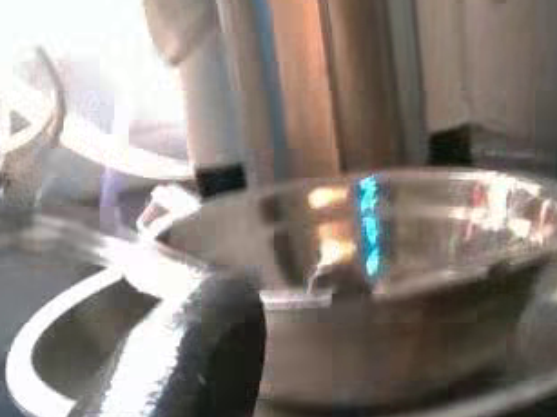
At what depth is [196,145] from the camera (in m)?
0.505

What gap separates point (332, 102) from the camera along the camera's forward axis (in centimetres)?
39.9

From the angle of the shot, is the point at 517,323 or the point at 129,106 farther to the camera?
the point at 129,106

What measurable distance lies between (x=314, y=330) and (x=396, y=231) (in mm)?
86

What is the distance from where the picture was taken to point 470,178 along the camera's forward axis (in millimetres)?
262

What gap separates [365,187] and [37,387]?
0.139m

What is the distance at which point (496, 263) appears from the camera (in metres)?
0.187

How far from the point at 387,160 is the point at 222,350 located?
1.116 ft

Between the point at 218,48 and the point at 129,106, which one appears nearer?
the point at 218,48

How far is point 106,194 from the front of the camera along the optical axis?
0.566 meters

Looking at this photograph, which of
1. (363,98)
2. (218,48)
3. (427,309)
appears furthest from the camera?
(218,48)

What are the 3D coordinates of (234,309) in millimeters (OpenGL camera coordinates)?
(-5, -12, -84)

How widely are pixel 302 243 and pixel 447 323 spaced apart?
0.087m

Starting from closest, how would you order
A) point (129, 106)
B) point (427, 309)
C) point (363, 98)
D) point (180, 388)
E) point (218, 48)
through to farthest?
1. point (180, 388)
2. point (427, 309)
3. point (363, 98)
4. point (218, 48)
5. point (129, 106)

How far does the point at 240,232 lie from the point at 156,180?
0.303 m

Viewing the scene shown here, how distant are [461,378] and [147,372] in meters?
0.150

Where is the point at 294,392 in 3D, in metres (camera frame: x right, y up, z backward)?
(0.005, -0.052, -0.204)

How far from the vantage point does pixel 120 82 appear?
59.5 centimetres

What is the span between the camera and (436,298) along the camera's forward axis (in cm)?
18.5

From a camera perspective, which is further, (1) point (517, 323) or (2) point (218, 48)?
(2) point (218, 48)

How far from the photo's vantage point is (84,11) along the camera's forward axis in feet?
1.938

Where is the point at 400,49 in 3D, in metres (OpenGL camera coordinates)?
(0.066, 0.085, -0.401)

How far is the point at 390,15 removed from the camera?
39.7 centimetres
